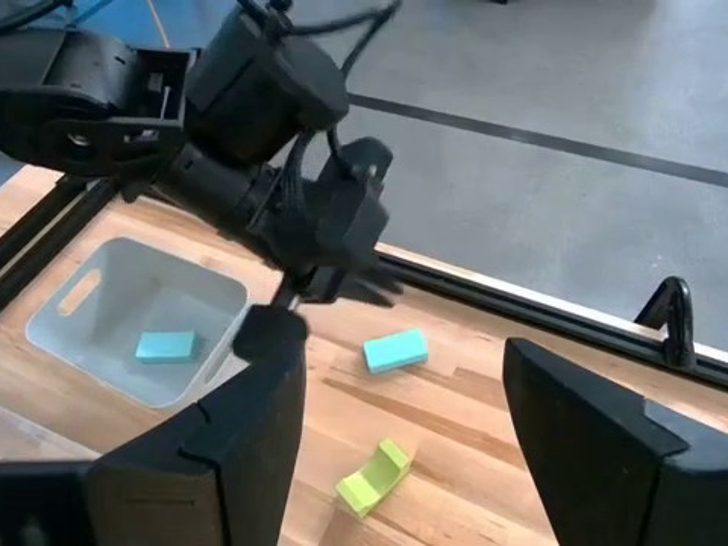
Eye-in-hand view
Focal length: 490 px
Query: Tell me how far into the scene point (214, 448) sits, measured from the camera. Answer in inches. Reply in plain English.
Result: In this image, the depth of point (214, 448) is roughly 2.4 in.
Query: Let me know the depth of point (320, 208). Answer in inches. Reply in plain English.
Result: The depth of point (320, 208) is 12.2 in.
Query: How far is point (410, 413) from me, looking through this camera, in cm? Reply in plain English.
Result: Point (410, 413) has a depth from the camera of 47.1 cm.
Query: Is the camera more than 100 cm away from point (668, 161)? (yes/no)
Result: yes
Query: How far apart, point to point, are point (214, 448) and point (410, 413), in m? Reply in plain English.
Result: In the real scene, point (214, 448) and point (410, 413) are separated by 0.430 m, point to point.
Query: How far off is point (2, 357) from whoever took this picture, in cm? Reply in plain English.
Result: The camera sees point (2, 357) at a depth of 55.2 cm.
